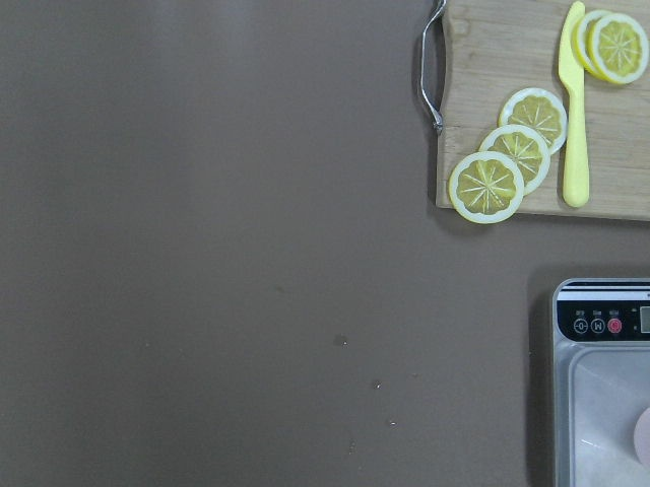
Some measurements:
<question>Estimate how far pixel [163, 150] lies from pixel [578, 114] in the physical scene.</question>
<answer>My estimate is 0.337 m.</answer>
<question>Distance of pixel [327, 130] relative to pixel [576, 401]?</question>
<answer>Around 0.287 m, point to point.</answer>
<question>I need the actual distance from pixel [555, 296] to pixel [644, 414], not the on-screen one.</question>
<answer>Looks like 0.107 m.</answer>
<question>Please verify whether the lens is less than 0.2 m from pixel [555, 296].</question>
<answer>no</answer>
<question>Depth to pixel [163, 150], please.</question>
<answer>About 0.377 m from the camera.</answer>
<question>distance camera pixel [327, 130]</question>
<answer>Looks like 0.389 m.</answer>
